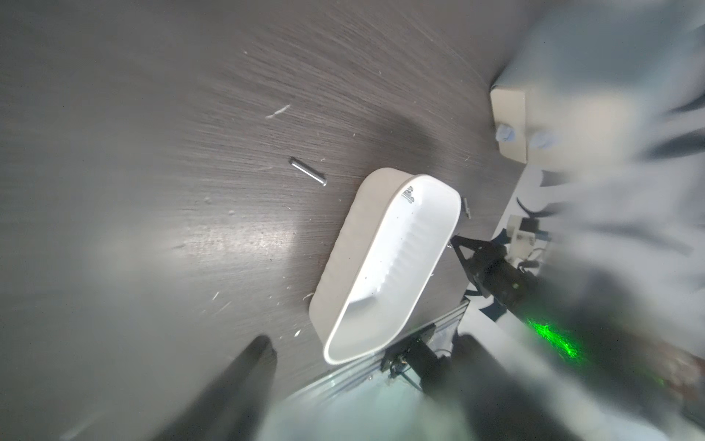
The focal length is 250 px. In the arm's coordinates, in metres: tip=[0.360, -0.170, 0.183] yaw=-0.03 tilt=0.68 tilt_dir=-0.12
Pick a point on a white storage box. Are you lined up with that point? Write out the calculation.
White storage box: pixel (397, 228)
Where the gripper would land if lowered straight down: (231, 197)
Error right in the picture ≈ 0.207 m
Error up in the picture ≈ -0.109 m
Picture right, in the arm's axes = (cos(yaw), sin(yaw)) = (cos(-0.03), sin(-0.03)) = (1.000, -0.030)
Picture up, in the arm's axes = (-sin(yaw), cos(yaw)) = (0.030, 1.000)
Move = error right * picture right + error up * picture up = 0.207 * (1.000, -0.030) + (-0.109) * (0.030, 1.000) = (0.204, -0.115) m
Goal = tip + move = (0.360, -0.170) + (0.204, -0.115) = (0.564, -0.285) m
Length of the move = sqrt(0.204^2 + (-0.115)^2) = 0.234 m
Lined up (within 0.02 m)? 0.234 >= 0.02, so no
